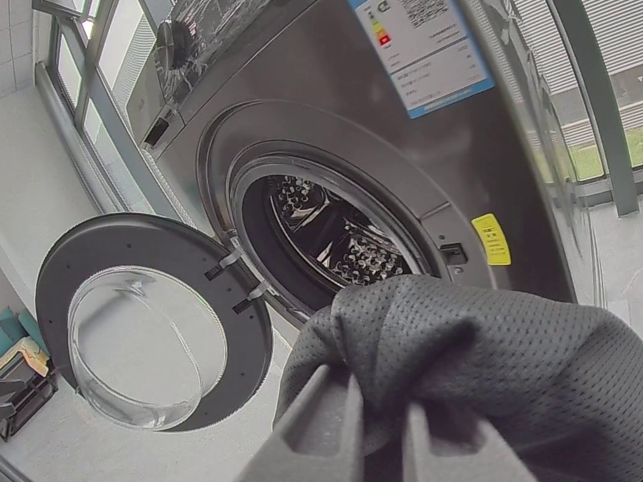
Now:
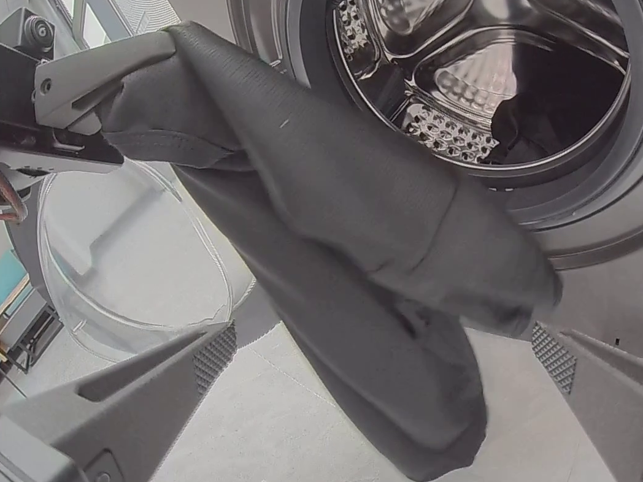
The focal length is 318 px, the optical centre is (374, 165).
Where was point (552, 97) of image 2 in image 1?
hidden
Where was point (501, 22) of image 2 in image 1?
hidden
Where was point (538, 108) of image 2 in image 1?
hidden
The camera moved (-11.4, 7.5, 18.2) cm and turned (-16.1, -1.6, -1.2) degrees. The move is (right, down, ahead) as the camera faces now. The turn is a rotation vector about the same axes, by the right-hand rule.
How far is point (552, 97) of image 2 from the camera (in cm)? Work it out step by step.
Match in image 1: hidden, so can't triangulate
Depth ≈ 42.8 cm
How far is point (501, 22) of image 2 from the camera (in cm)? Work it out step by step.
Match in image 1: hidden, so can't triangulate
Depth ≈ 44.2 cm
